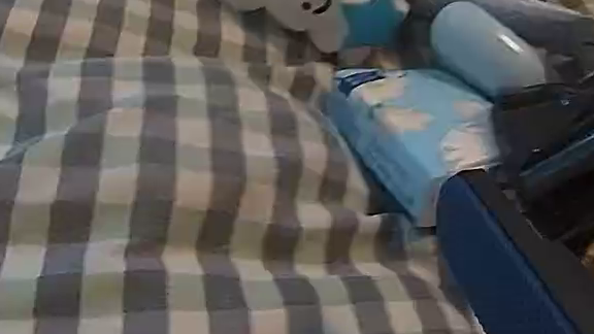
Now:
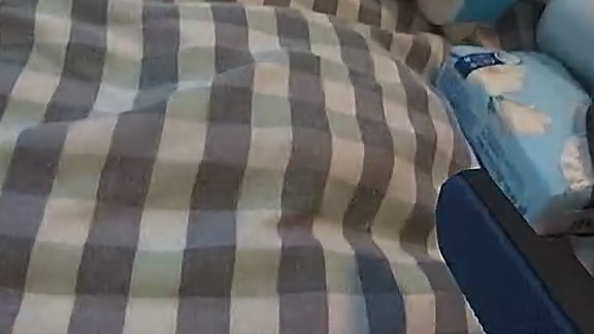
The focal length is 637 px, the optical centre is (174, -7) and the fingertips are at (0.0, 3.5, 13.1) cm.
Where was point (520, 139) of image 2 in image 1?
[403, 140]
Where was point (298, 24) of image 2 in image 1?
[165, 69]
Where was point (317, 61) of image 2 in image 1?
[175, 101]
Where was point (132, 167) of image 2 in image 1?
out of view
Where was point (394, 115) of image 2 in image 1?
[253, 144]
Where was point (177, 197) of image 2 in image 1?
[36, 233]
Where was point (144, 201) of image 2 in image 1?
[8, 238]
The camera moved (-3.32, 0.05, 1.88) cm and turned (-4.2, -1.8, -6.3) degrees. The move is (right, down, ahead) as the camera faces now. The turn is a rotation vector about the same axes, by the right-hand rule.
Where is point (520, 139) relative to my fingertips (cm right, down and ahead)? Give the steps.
Match in image 1: (403, 140)
Lens distortion: too large to triangulate
Depth: about 15.9 cm
Right of the camera: about 9.9 cm
Down from the camera: about 4.2 cm
From the fingertips = (right, down, depth) - fingertips = (9.9, 4.2, 15.9) - (0.0, 3.5, 13.1) = (9.9, 0.7, 2.8) cm
Between the fingers? no
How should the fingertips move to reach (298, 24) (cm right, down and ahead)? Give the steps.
Match in image 1: (165, 69)
Lens distortion: small
With the camera's turn undone = (165, 69) rotated by (4.2, 1.8, 6.3) degrees = (179, 22)
Parallax in x = 179 - 298 = -119 px
Pixels from centre = 179 - 174 = 5 px
Depth = (focal length * move right - pixels from centre * move ahead) / parallax = (637 * (-3.32) - 5 * 1.88) / (-119) = (-2114.84 - 9.4) / (-119) = -2124.24 / (-119) = 17.9 cm
Right of the camera = (x - centre x) * depth / focal length = (298 - 174) * 17.9 / 637 = 3.5 cm
Down from the camera = (y - centre y) * depth / focal length = (24 - (-7)) * 17.9 / 637 = 0.9 cm
From the fingertips = (right, down, depth) - fingertips = (3.5, 0.9, 17.9) - (0.0, 3.5, 13.1) = (3.5, -2.6, 4.8) cm
Between the fingers? no
